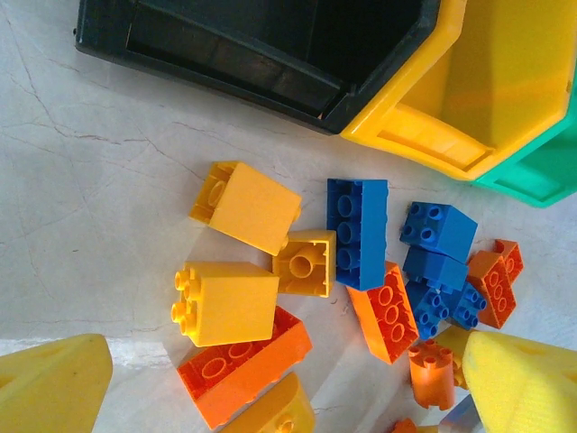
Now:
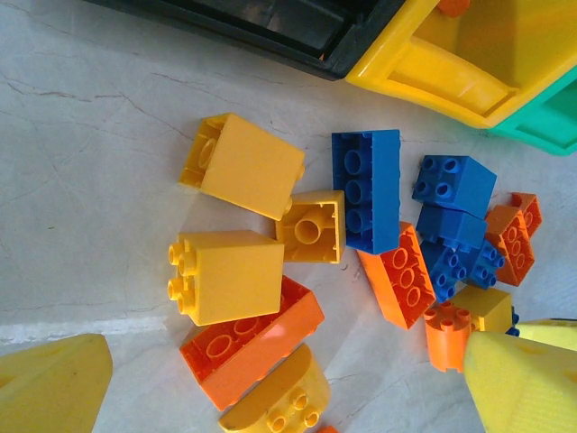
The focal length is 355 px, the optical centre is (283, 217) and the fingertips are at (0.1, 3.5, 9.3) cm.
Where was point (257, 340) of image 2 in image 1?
[249, 364]
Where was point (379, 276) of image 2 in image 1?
[365, 311]
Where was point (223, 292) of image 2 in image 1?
[221, 317]
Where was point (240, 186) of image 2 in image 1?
[243, 223]
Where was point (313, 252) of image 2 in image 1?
[305, 285]
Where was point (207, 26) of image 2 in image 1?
[223, 89]
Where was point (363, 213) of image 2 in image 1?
[353, 252]
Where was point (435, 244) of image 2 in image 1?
[420, 284]
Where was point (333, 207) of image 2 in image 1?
[324, 246]
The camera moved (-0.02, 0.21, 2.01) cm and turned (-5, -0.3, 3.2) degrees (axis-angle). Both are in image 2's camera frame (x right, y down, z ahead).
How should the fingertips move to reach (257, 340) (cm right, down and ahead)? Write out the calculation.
In image 1: (249, 364)
Lens distortion: small, but the shift is too small to rely on once the turn is undone
Depth by eye: about 15.5 cm
Right of the camera = (x - centre x) * depth / focal length = (257 - 283) * 15.5 / 355 = -1.1 cm
Down from the camera = (y - centre y) * depth / focal length = (340 - 217) * 15.5 / 355 = 5.4 cm
From the fingertips = (right, down, depth) - fingertips = (-1.1, 5.4, 15.5) - (0.1, 3.5, 9.3) = (-1.2, 1.9, 6.2) cm
Between the fingers? no
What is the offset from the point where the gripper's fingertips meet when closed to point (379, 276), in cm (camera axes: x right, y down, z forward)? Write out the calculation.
In image 1: (365, 311)
Lens distortion: small
Without the rotation = (365, 311) rotated by (5, 0.3, -3.2) degrees = (370, 274)
Shift in x = 370 - 379 = -9 px, too small to triangulate
Depth by eye: about 21.3 cm
Right of the camera = (x - centre x) * depth / focal length = (379 - 283) * 21.3 / 355 = 5.8 cm
Down from the camera = (y - centre y) * depth / focal length = (276 - 217) * 21.3 / 355 = 3.5 cm
From the fingertips = (right, down, depth) - fingertips = (5.8, 3.5, 21.3) - (0.1, 3.5, 9.3) = (5.7, 0.0, 12.0) cm
Between the fingers? no
